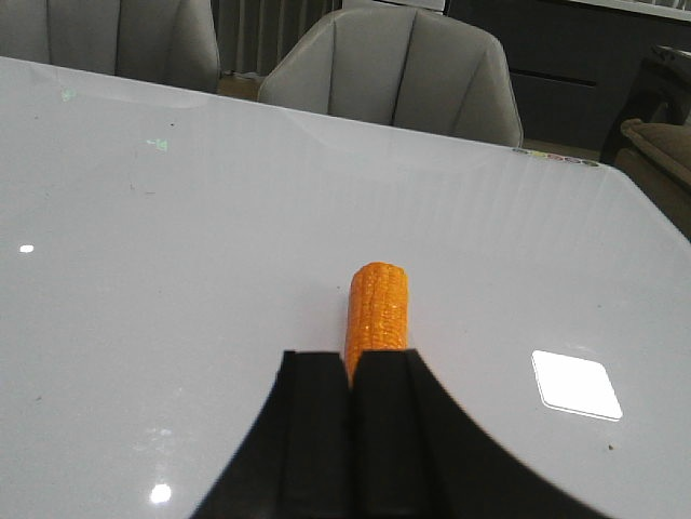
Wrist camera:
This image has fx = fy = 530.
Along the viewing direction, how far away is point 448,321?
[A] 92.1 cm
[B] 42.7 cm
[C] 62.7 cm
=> B
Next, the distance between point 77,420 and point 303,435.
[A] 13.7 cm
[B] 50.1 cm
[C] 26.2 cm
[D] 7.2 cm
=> C
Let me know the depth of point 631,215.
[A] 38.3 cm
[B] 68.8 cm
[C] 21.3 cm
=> B
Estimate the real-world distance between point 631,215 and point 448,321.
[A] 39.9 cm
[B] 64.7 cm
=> A
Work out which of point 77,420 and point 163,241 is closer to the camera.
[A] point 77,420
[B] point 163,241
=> A
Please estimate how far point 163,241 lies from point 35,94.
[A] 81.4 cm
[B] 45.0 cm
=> B
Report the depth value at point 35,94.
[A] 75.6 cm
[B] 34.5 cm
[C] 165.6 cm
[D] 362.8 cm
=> A
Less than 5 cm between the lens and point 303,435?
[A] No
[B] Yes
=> A
